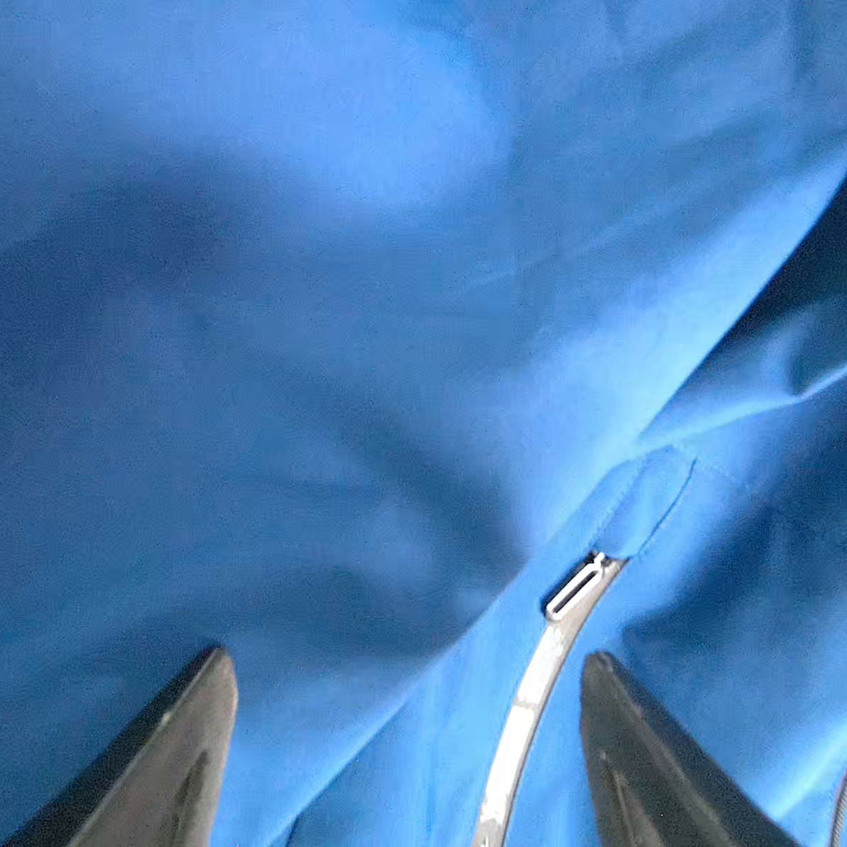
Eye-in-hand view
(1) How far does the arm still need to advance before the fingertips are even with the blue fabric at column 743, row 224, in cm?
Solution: 2.8 cm
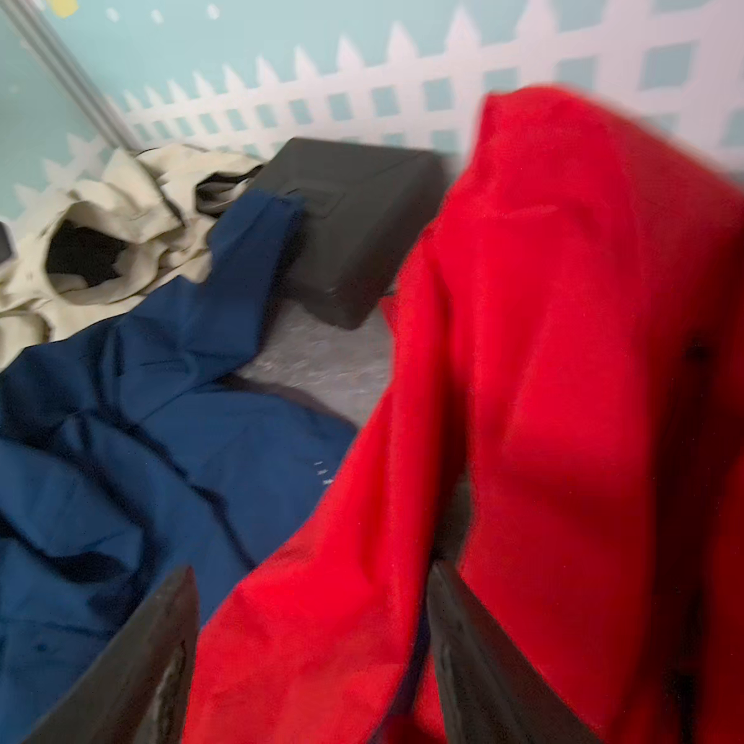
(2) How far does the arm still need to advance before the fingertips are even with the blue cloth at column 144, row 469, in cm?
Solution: 22.8 cm
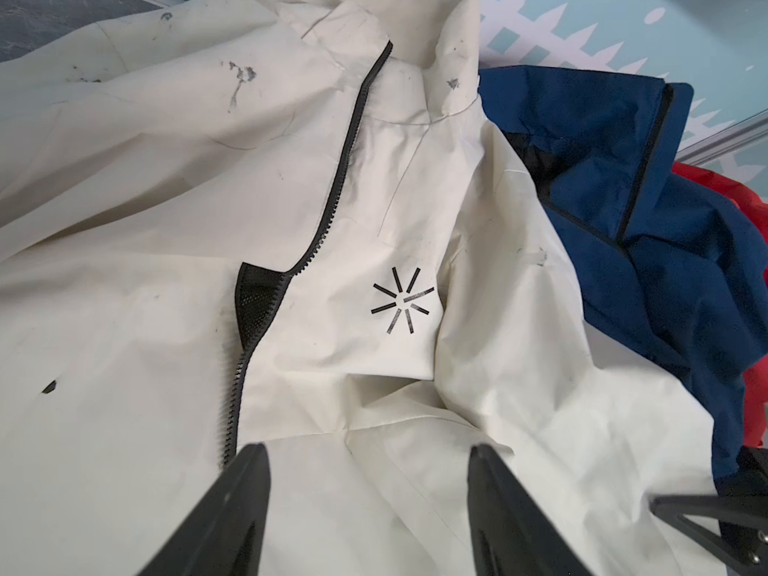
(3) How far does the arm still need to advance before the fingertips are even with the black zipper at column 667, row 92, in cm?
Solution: 30.5 cm
